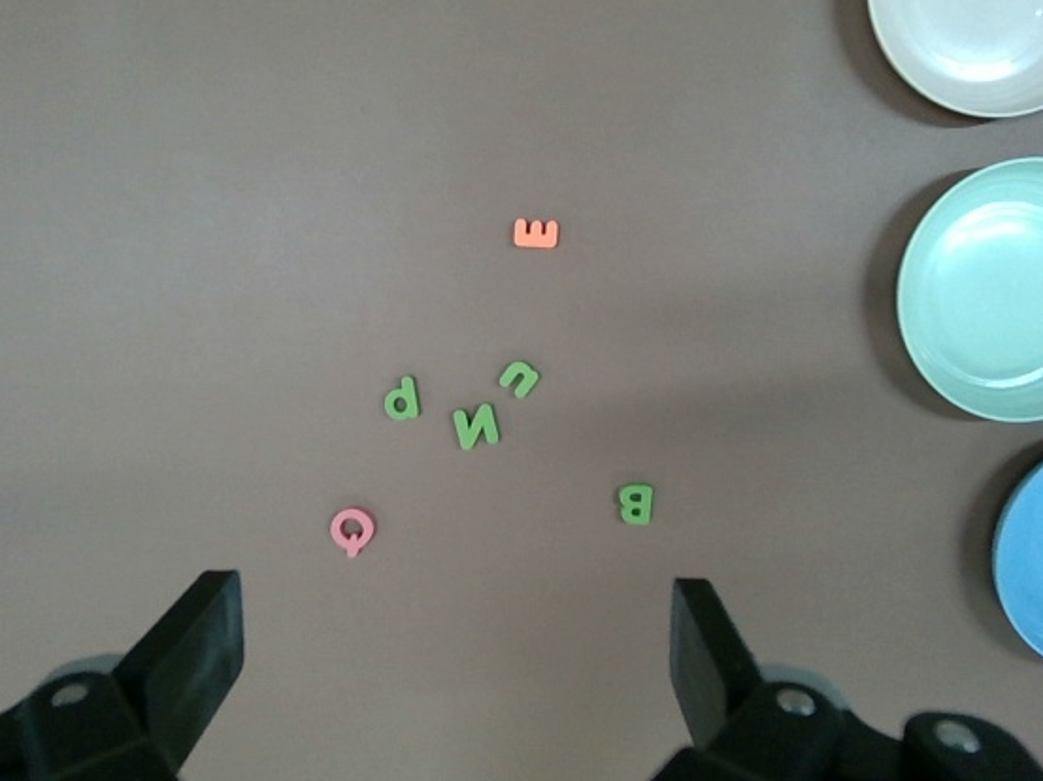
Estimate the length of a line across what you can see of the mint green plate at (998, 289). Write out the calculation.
Physical size ≈ 19.3 cm
Edges: (999, 165), (999, 419)
Apparent size = 419 − 165 = 254 px
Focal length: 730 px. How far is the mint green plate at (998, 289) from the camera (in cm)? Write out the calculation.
Distance = focal length × physical size / apparent size = 730 × 19.3 / 254 = 55.5 cm
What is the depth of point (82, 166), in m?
0.543
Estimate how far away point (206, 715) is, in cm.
13.1
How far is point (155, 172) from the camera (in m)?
0.545
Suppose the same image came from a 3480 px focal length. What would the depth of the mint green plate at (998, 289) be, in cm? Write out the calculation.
Distance = focal length × physical size / apparent size = 3480 × 19.3 / 254 = 264.4 cm
